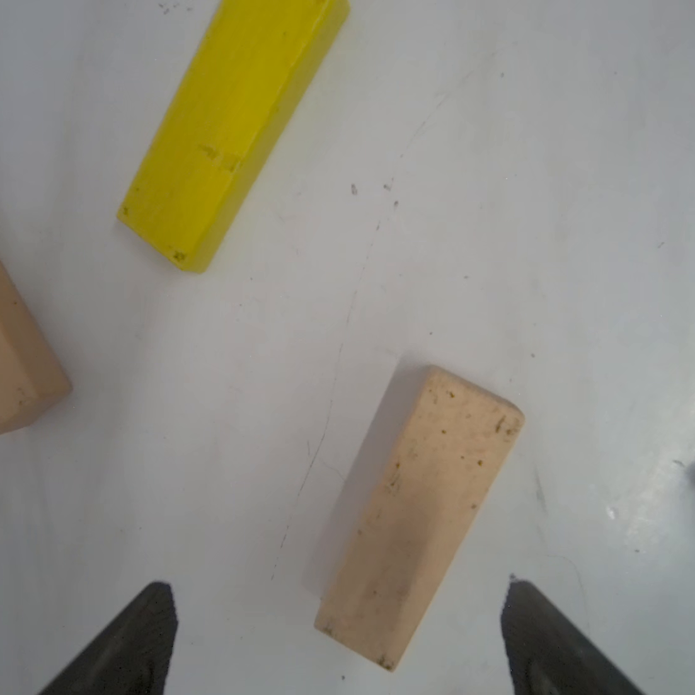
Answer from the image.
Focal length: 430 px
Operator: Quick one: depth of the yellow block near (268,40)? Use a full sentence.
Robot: The yellow block near (268,40) appears at a camera distance of 11.8 cm.
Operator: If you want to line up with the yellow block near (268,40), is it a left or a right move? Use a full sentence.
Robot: In the photo, the yellow block near (268,40) is found to the left of the gripper.
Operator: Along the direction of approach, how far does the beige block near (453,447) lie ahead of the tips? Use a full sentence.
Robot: The axial distance from the jaws to the beige block near (453,447) is 3.8 cm.
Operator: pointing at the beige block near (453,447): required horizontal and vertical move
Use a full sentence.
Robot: In the wrist camera view, aligning the jaws with the beige block near (453,447) takes a move of 3.3 cm to the right and 1.4 cm up.
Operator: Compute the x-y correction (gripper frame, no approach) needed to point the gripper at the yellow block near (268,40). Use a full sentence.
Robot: It's 2.0 cm to the left and 11.1 cm up in the gripper's frame.
